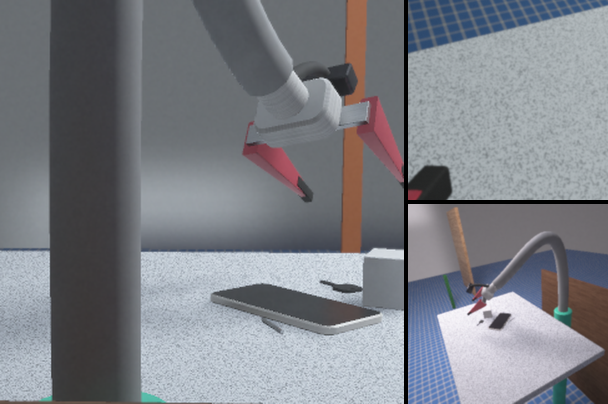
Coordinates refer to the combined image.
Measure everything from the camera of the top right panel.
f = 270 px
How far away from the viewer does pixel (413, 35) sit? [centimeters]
The camera is 127.6cm from pixel (413, 35).
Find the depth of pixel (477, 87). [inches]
Roughly 9.1in.
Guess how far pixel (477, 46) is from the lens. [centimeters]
25.2cm.
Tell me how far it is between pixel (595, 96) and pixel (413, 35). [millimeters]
Approximately 1182mm.
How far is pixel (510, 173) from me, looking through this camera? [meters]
That's 0.198m.
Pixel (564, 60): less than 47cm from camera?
yes
